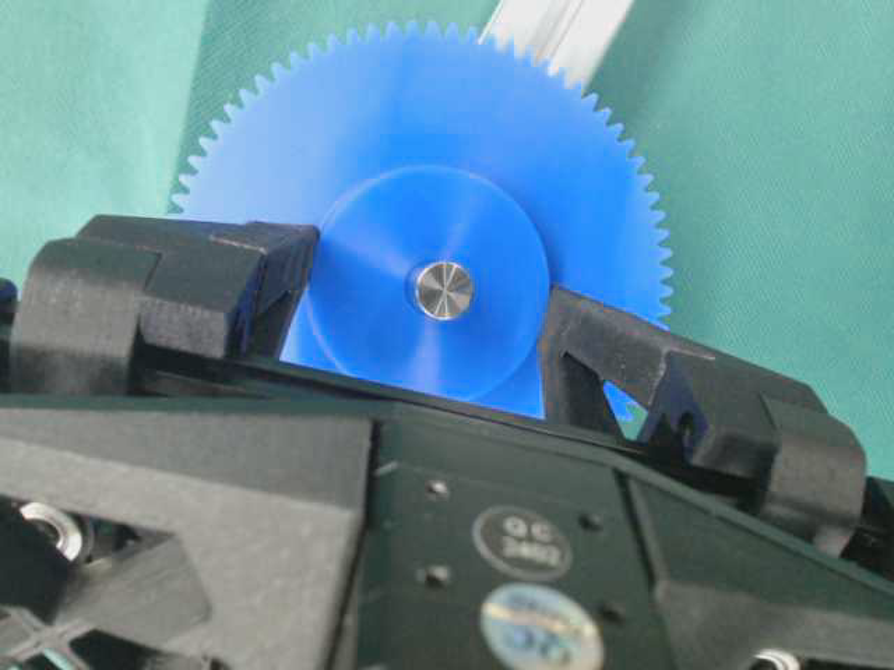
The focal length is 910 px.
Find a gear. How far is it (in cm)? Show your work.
Location: (436, 154)
Edge pixels: (307, 60), (534, 345)
Span in the image = sqrt((534 - 307)^2 + (345 - 60)^2) = 364 px
True span: about 7.1 cm
Depth = focal length * true span / span in the image = 910 * 7.1 / 364 = 17.8 cm
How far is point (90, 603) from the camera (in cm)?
9.6
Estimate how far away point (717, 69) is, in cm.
26.4
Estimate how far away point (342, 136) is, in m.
0.18
